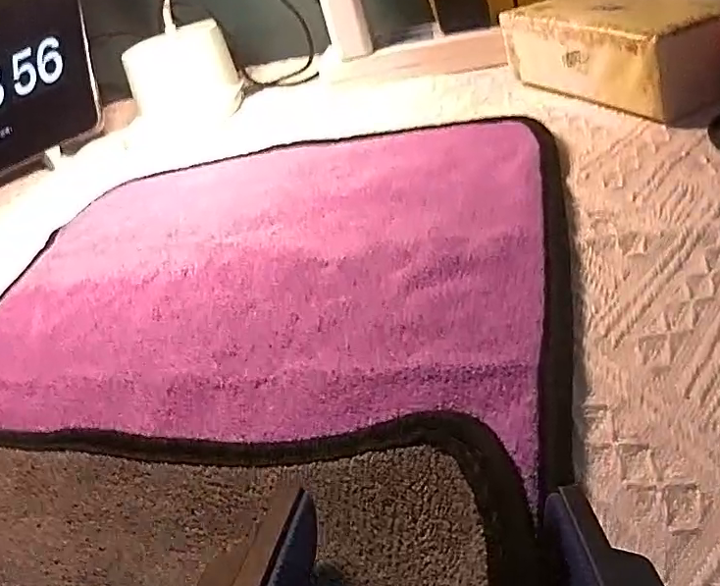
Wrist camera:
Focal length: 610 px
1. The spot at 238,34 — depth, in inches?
The camera is 19.9 inches from the spot at 238,34.
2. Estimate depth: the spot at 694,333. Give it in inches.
That's 6.4 inches.
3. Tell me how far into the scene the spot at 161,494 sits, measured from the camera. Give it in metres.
It's roughly 0.155 metres from the lens.
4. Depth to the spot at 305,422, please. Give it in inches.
Roughly 6.7 inches.
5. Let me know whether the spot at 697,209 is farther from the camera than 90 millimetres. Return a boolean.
True
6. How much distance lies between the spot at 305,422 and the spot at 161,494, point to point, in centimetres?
About 4.7 centimetres.
